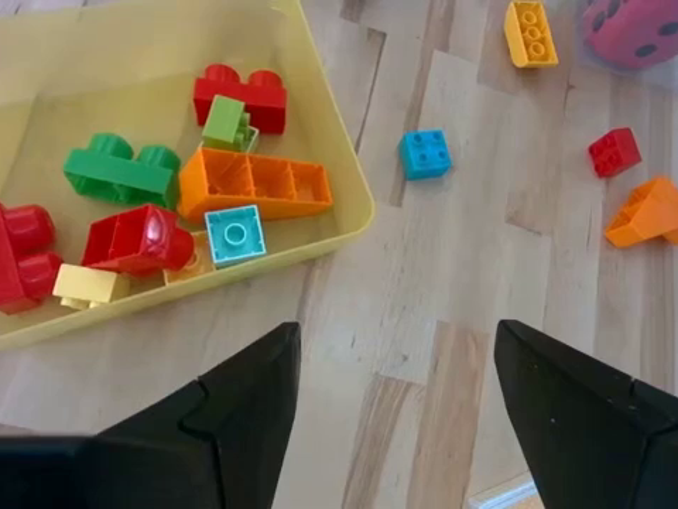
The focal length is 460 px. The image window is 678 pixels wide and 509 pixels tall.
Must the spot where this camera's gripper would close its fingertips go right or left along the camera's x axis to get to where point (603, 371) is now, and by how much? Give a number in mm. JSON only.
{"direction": "right", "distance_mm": 30}

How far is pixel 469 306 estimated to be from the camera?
351 mm

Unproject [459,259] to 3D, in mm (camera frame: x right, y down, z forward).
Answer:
(96, 4, 359)

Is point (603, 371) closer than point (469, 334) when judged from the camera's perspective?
Yes

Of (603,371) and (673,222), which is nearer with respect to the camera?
(603,371)

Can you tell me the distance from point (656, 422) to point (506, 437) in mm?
305

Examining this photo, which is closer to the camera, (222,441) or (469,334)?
(222,441)

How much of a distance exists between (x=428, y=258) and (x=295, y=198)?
0.378 ft

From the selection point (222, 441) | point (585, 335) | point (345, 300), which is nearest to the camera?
point (222, 441)

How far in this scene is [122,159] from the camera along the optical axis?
12.43 inches

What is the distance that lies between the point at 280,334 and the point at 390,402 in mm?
248

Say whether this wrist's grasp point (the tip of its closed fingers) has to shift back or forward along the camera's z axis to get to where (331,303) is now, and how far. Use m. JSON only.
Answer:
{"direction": "forward", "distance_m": 0.226}

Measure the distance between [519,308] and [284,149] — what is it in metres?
0.223

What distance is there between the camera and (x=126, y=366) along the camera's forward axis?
0.303m

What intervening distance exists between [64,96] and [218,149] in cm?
13.6

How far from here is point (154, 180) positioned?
302 millimetres

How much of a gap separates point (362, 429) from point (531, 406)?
24.8 centimetres

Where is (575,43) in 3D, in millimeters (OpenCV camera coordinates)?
(232, -207, 434)

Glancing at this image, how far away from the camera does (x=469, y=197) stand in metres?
0.374

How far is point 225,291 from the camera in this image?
323 mm

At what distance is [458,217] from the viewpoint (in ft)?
1.209

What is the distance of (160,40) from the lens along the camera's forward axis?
33.8cm

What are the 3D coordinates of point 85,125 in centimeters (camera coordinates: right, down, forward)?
(-18.3, -9.3, 33.8)

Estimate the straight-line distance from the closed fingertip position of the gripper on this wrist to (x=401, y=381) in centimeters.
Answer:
23.3

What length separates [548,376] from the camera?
80 millimetres

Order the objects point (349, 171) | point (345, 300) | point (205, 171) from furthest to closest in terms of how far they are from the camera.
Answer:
point (345, 300) → point (349, 171) → point (205, 171)

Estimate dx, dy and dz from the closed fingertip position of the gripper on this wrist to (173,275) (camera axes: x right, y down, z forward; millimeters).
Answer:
(-119, -7, 181)
